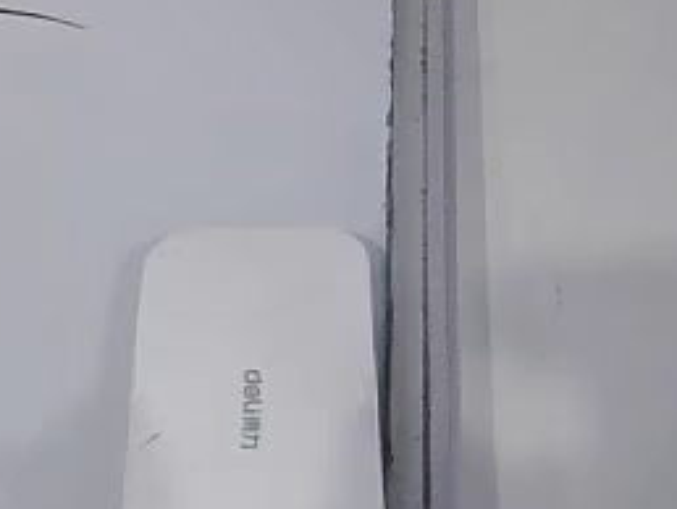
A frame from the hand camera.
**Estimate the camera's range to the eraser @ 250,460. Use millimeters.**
327 mm or so.

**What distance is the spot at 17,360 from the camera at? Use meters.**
The camera is 0.37 m from the spot at 17,360.

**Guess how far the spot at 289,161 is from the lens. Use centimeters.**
The spot at 289,161 sits about 42 cm away.

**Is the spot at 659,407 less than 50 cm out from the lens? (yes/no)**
yes

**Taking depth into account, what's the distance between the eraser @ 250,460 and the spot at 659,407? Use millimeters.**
approx 123 mm

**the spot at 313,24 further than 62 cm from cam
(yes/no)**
no

